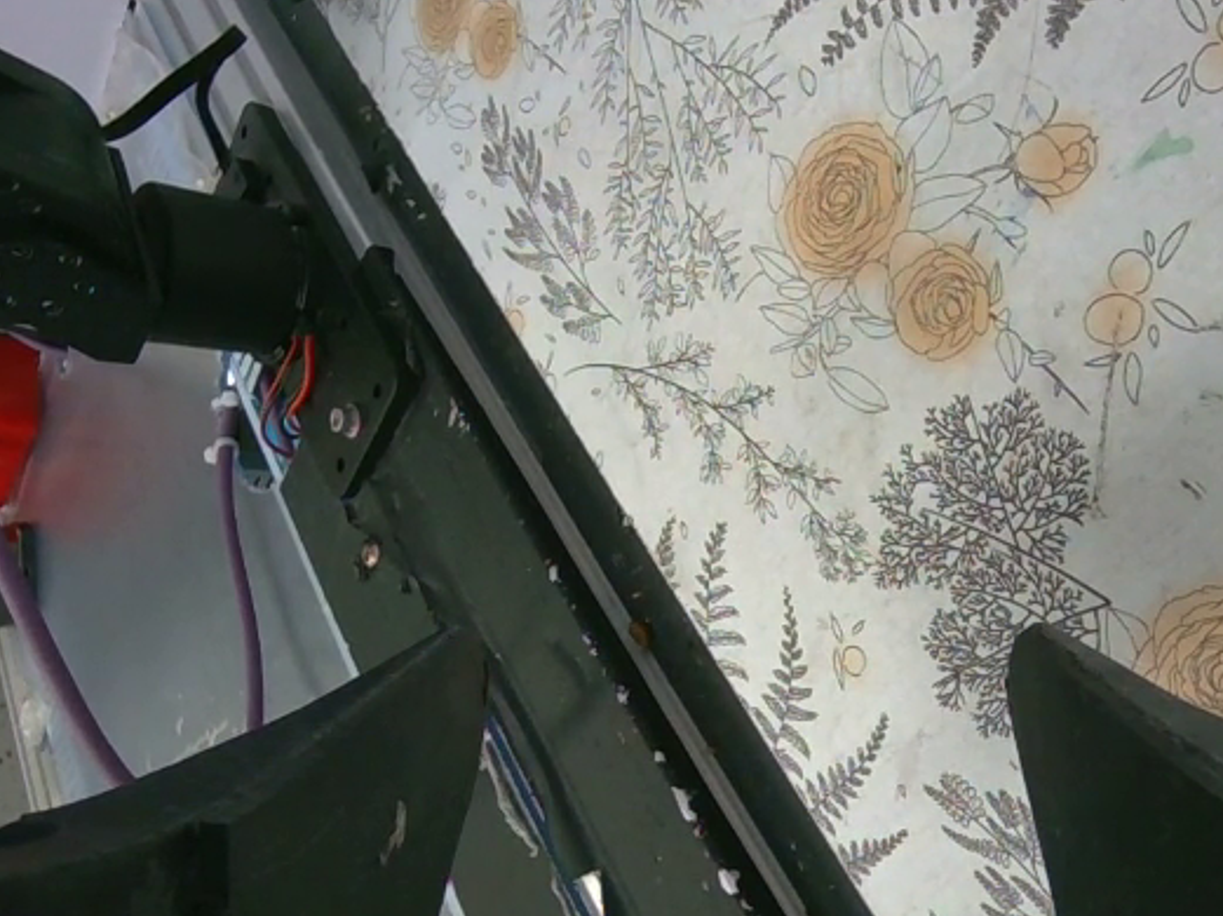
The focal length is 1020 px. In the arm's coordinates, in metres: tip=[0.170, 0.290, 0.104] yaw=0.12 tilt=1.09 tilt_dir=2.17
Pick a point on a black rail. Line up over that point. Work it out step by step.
Black rail: pixel (548, 628)
Spot straight below the gripper: (1046, 614)
Gap right in the image ≈ -0.173 m
Gap up in the image ≈ -0.010 m
Image right, in the arm's axes = (cos(yaw), sin(yaw)) = (cos(0.12), sin(0.12)) = (0.993, 0.120)
Image up, in the arm's axes = (-sin(yaw), cos(yaw)) = (-0.120, 0.993)
Move = gap right × image right + gap up × image up = -0.173 × (0.993, 0.120) + (-0.010) × (-0.120, 0.993) = (-0.171, -0.031) m
New position = tip + move = (0.170, 0.290) + (-0.171, -0.031) = (-0.001, 0.259) m
Distance to move = √((-0.171)² + (-0.031)²) = 0.174 m
Lined up already (within 0.02 m)? 0.174 ≥ 0.02, so no
